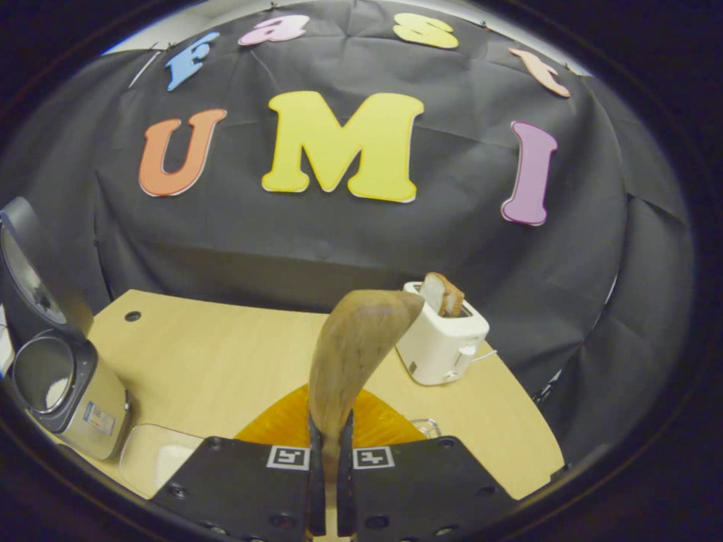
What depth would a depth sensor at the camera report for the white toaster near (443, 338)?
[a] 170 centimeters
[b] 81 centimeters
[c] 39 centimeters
[c] 39 centimeters
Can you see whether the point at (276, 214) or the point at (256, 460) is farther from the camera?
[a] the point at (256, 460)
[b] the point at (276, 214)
[b] the point at (276, 214)
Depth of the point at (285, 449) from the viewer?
6 centimeters.
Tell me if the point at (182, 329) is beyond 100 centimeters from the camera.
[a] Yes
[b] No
[b] No
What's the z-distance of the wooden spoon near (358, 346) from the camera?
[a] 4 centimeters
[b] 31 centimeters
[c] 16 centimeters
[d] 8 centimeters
[d] 8 centimeters
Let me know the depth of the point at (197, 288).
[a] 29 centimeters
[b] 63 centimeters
[b] 63 centimeters
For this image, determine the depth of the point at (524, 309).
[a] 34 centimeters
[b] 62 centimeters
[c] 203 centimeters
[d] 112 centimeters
[b] 62 centimeters
